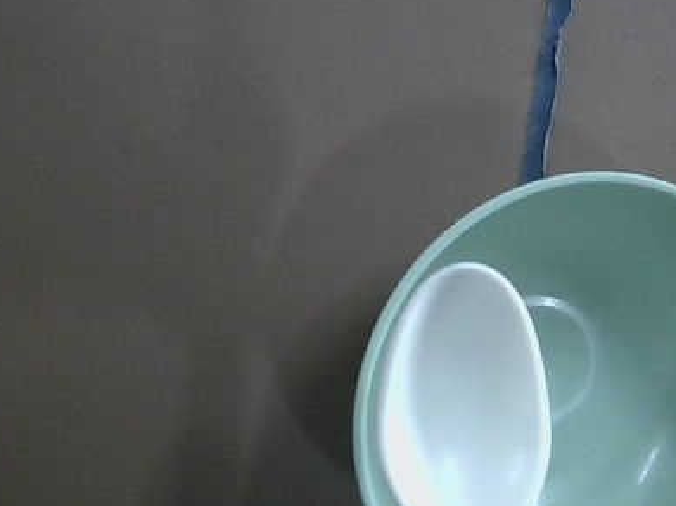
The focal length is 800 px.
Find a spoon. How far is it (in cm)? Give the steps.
Pixel: (464, 413)
Edges: (381, 449), (548, 449)
Size in pixels = 548 - 381 = 167 px
True size ≈ 3.4 cm
Depth = focal length · true size / size in pixels = 800 · 3.4 / 167 = 16.3 cm
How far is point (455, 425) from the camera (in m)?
0.164
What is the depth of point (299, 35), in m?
0.263
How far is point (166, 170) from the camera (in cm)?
25.7
